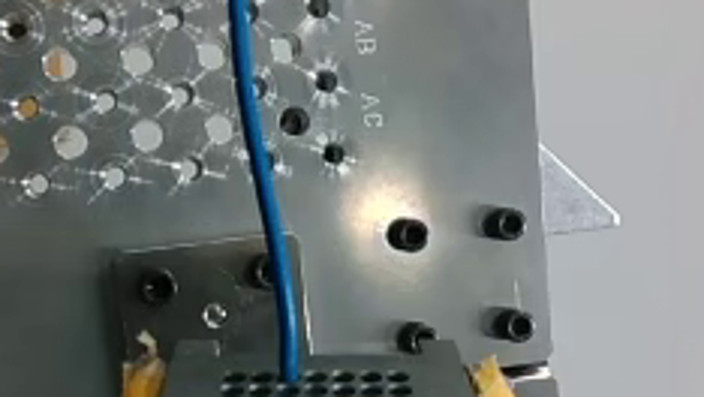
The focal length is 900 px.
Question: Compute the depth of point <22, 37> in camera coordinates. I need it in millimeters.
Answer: 233

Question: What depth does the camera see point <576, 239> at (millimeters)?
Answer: 315

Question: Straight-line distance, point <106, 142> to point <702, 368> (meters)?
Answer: 0.23

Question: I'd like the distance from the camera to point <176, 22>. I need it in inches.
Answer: 10

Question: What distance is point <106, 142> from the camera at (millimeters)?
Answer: 238

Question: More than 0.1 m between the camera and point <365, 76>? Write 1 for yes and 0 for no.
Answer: 1

